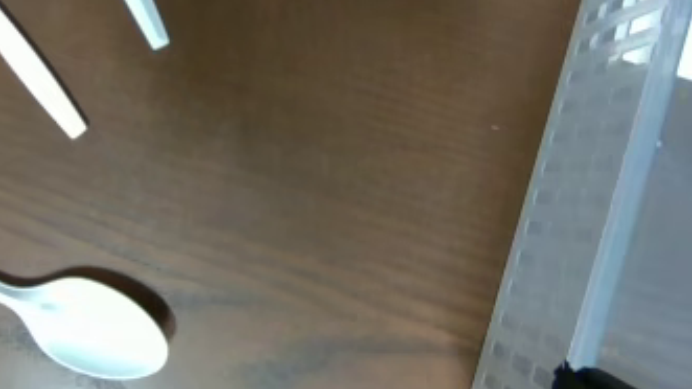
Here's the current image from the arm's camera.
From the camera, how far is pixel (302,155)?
Roughly 29.6 centimetres.
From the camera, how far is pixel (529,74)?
Roughly 31.9 centimetres.
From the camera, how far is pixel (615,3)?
Roughly 29.5 centimetres.
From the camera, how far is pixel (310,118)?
Roughly 29.6 centimetres.
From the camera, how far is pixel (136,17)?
Roughly 27.7 centimetres.
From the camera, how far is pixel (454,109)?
Roughly 31.1 centimetres.
